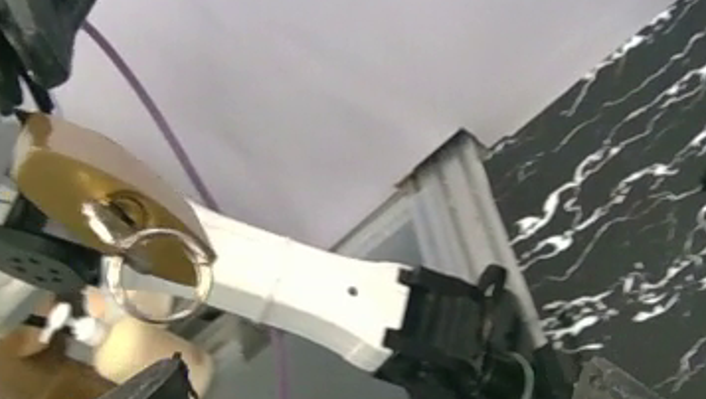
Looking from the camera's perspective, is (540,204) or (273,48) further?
(273,48)

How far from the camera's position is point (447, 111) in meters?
0.869

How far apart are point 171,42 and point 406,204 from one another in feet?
0.944

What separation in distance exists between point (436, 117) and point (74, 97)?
0.348 metres

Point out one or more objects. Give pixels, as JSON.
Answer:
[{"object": "key", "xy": [107, 216]}]

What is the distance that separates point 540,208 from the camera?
754mm

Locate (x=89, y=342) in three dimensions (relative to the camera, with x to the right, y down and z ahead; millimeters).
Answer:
(-291, 160, 955)

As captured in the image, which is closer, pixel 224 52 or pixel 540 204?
pixel 540 204

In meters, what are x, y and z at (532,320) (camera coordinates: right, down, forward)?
(0.147, 0.100, 0.691)

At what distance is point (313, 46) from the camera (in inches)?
31.98

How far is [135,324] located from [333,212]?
256 millimetres

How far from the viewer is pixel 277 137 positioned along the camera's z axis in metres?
0.871

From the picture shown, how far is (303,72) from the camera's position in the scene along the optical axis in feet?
2.713

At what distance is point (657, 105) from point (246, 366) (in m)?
0.525

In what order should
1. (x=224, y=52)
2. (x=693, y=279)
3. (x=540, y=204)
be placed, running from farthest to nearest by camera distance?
(x=224, y=52)
(x=540, y=204)
(x=693, y=279)

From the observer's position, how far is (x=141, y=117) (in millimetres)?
839

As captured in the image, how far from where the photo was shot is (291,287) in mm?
553

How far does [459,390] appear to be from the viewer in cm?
58.1
